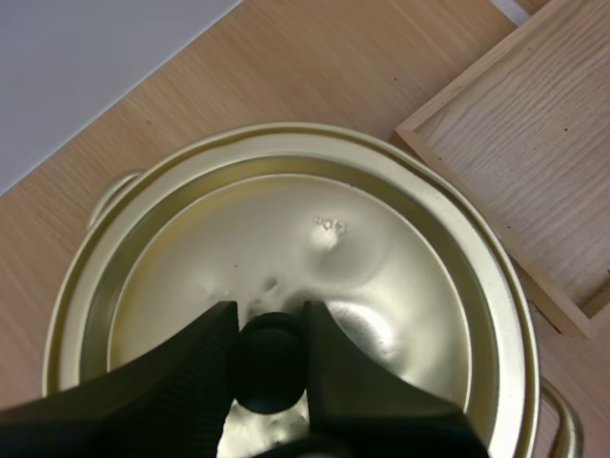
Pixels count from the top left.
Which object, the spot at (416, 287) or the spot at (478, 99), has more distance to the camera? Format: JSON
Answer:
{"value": "spot at (478, 99)"}
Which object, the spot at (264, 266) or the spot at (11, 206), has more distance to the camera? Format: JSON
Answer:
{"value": "spot at (11, 206)"}
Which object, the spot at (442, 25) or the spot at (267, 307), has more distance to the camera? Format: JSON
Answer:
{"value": "spot at (442, 25)"}
